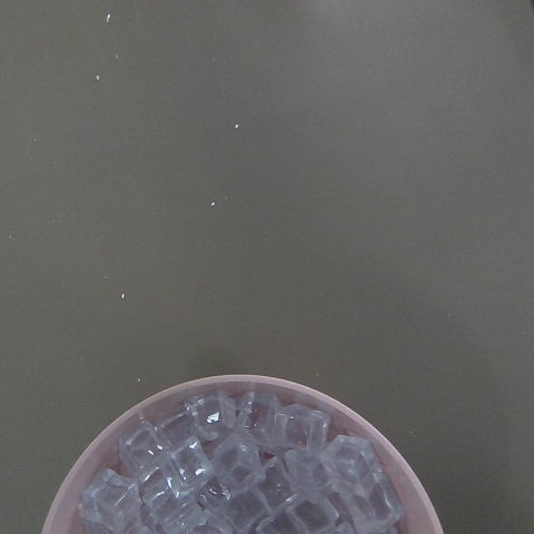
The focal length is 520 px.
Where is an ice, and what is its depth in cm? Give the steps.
Position in the image: (302, 427)
Edge pixels: (275, 421), (326, 434)
Apparent span = √((326 − 275)² + (434 − 421)²) = 53 px
Physical span ≈ 2.8 cm
Depth = focal length × physical span / apparent span = 520 × 2.8 / 53 = 27.5 cm
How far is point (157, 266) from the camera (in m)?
0.378
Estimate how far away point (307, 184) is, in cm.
38.6
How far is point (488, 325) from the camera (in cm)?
36.0
